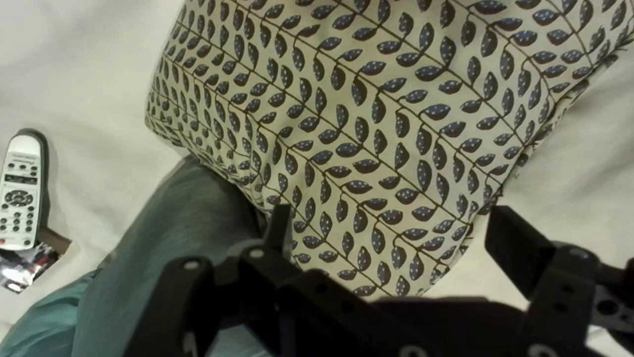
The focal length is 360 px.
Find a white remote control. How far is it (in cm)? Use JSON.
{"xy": [23, 181], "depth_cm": 49.0}
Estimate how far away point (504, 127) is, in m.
0.292
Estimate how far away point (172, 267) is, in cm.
10.6
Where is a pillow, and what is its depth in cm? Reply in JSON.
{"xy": [368, 109], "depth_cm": 29.3}
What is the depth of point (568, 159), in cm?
32.5
